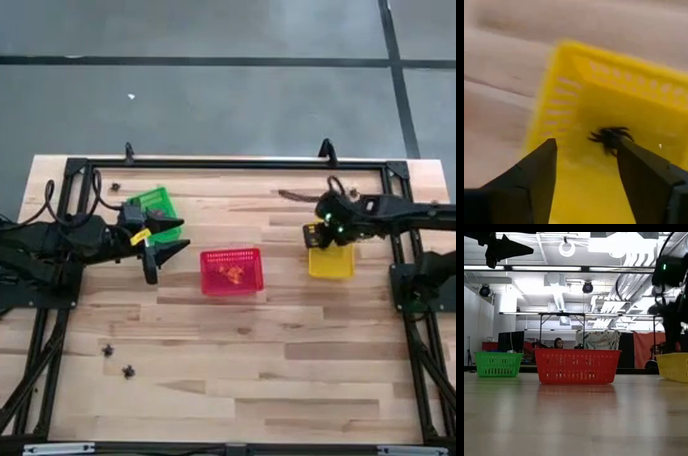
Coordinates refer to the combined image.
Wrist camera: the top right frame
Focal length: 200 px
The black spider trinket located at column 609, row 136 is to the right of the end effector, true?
yes
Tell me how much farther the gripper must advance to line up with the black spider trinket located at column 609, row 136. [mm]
45
